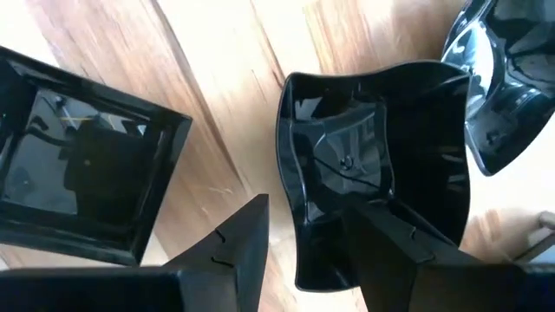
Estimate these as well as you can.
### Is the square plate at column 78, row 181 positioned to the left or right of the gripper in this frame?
The square plate at column 78, row 181? left.

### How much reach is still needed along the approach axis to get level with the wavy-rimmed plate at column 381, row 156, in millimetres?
Around 16 millimetres to go.

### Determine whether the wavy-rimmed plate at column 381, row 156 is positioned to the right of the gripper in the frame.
Yes

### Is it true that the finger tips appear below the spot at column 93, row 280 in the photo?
No.

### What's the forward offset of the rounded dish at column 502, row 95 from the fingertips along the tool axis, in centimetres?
5 centimetres from the fingertips.

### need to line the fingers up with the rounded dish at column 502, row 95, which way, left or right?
From what I can see, right.

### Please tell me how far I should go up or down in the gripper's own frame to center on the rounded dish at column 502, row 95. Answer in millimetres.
Move 35 millimetres up.

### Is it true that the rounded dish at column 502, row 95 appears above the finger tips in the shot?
Yes.

